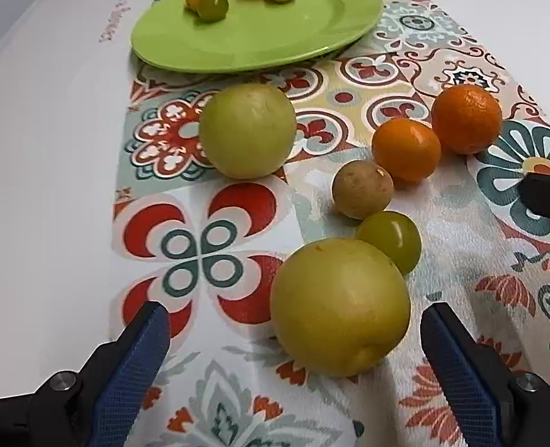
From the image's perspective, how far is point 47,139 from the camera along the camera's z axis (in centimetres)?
24.5

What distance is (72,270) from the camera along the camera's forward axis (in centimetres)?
17.9

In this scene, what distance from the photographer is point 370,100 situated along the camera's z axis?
221mm

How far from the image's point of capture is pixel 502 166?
7.17 inches

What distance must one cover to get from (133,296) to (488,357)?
15.0 cm

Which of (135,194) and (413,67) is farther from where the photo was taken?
(413,67)

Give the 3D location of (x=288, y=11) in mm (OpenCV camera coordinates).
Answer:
(10, -188, 292)

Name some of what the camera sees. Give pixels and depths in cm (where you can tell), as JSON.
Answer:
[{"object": "yellow pear", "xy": [339, 305], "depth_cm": 10.9}, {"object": "small green fruit", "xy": [390, 241]}]

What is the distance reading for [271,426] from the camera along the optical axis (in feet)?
0.427

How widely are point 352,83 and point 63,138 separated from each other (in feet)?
0.704

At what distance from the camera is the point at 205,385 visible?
142 mm

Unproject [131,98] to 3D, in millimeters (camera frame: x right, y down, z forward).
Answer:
(-110, -93, 255)

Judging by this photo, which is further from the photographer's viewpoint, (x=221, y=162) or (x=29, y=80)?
(x=29, y=80)

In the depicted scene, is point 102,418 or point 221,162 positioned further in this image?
point 221,162

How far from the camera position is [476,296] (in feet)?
0.480

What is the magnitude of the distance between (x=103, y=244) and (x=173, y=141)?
0.077 meters

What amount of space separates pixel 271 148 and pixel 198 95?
0.343 feet

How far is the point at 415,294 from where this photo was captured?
0.152 meters
